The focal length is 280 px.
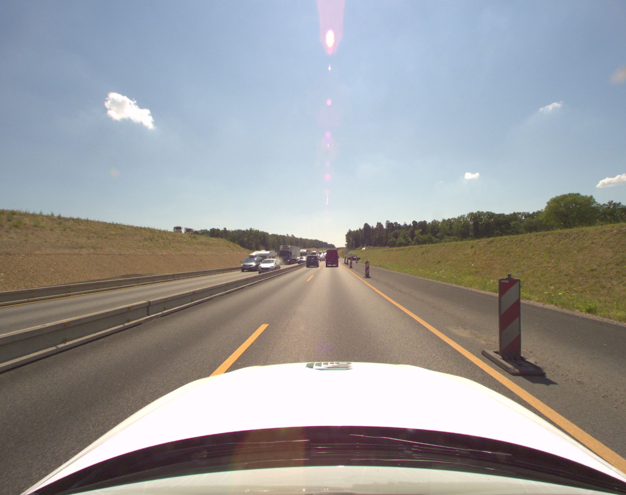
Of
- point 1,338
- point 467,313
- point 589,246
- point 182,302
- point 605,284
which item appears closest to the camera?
point 1,338

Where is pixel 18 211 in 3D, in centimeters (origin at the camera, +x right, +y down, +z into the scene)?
(-5173, -622, 5190)

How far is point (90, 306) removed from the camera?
9946 mm

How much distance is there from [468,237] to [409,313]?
29071mm

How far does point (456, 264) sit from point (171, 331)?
77.1ft

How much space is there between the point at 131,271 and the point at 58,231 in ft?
59.3

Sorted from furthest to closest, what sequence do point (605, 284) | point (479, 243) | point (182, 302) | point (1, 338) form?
1. point (479, 243)
2. point (605, 284)
3. point (182, 302)
4. point (1, 338)

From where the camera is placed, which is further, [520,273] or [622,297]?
[520,273]

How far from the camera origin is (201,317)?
750 cm

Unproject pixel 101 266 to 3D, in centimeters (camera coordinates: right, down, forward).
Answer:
(-3337, 305, 4570)

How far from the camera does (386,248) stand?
6812 cm

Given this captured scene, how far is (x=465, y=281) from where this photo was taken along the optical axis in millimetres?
17733

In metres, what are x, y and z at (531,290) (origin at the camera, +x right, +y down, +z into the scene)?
(9.98, 1.92, 12.26)

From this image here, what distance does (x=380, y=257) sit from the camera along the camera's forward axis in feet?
209

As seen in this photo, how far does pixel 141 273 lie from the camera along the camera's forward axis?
168 ft

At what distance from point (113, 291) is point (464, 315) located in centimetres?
1608

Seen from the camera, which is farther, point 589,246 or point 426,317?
point 589,246

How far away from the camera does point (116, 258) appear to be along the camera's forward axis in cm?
5158

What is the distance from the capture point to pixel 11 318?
494 centimetres

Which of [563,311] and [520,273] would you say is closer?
[563,311]

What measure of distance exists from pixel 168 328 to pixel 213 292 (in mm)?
4746

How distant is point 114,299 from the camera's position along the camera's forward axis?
38.1ft

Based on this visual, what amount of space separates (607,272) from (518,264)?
5511 millimetres
